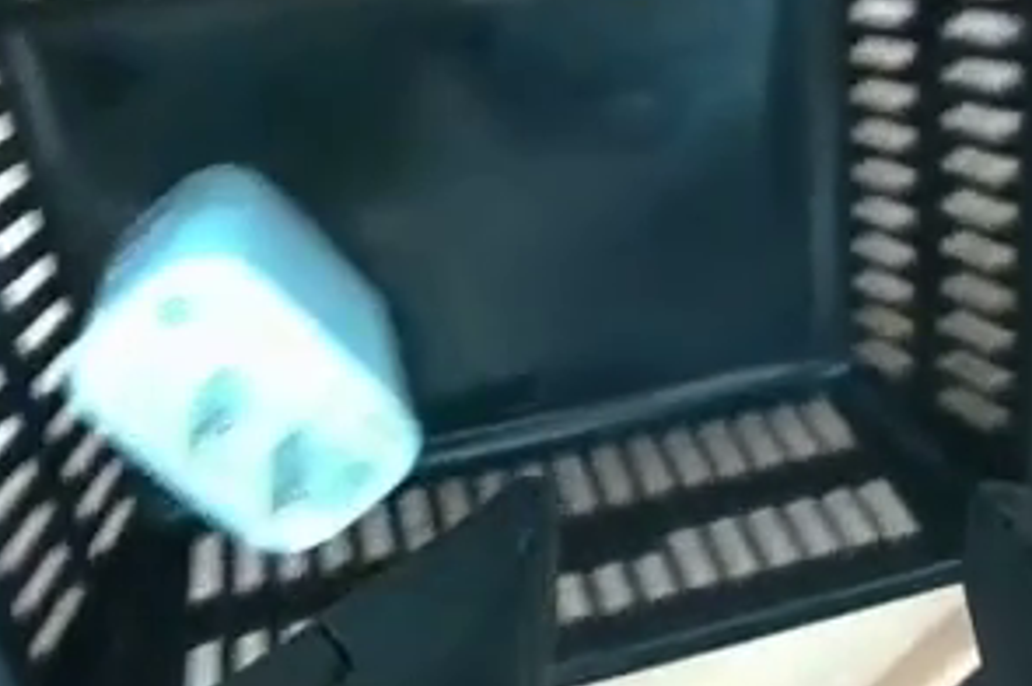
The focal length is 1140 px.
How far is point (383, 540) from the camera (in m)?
0.180
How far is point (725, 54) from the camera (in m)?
0.185
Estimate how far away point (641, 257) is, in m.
0.195
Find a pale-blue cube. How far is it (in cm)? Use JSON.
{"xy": [243, 358], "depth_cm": 13.6}
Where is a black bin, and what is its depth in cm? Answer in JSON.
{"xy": [953, 152], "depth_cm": 16.8}
